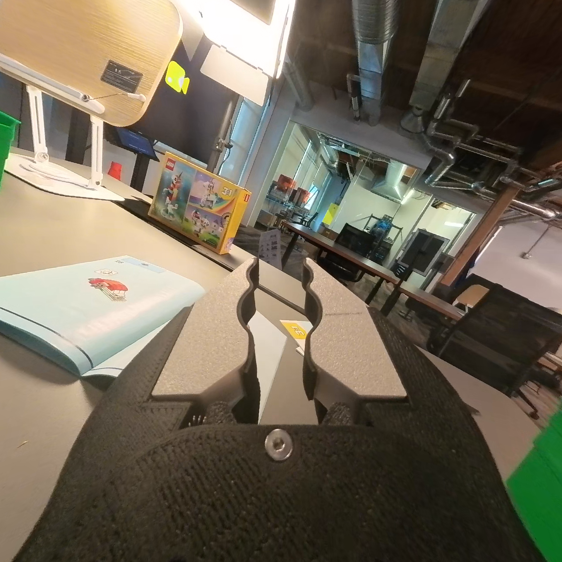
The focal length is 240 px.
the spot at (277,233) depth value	8.1 feet
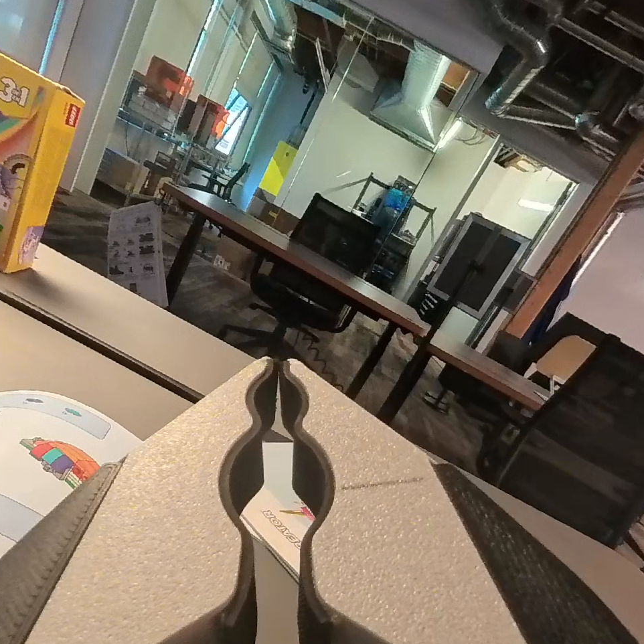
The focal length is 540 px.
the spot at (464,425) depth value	14.3 feet
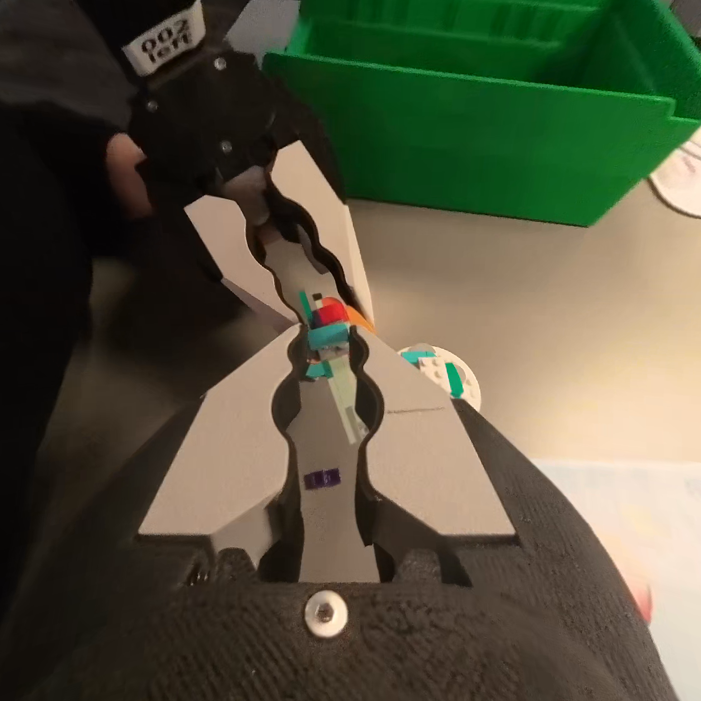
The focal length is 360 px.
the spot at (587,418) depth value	0.8 feet
